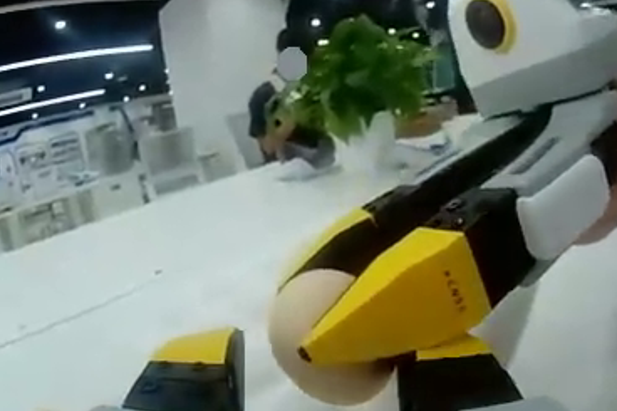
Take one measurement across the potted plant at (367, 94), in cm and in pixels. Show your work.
True size ≈ 23.7 cm
Opposite edges: (311, 58), (404, 118)
Size in the image = √((404 − 311)² + (118 − 58)²) = 111 px
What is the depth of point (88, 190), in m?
2.26
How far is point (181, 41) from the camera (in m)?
3.51
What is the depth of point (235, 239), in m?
0.51
